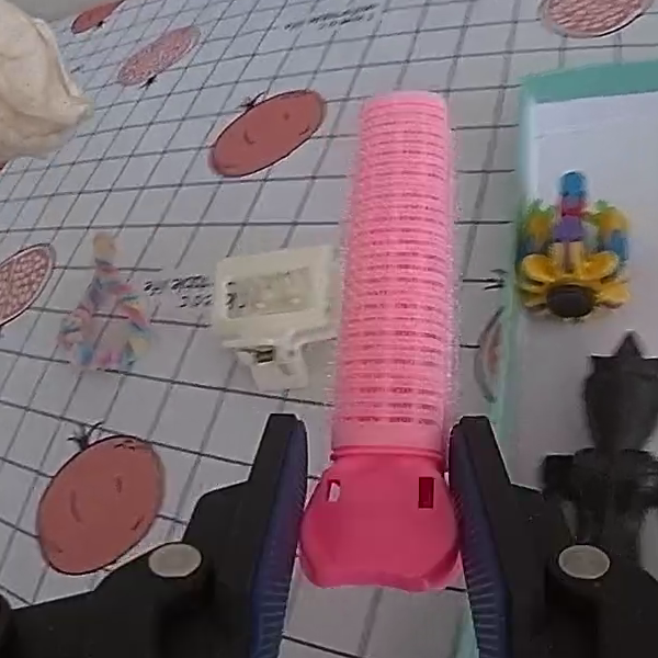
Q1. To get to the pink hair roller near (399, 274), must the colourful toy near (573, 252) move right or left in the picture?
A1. Left.

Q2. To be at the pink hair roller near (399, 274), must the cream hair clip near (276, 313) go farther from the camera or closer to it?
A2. Closer.

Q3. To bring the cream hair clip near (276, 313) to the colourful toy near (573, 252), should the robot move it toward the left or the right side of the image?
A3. Right.

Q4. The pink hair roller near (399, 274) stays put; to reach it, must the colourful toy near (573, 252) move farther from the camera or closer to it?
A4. Closer.

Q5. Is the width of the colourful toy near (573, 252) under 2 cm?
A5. No.

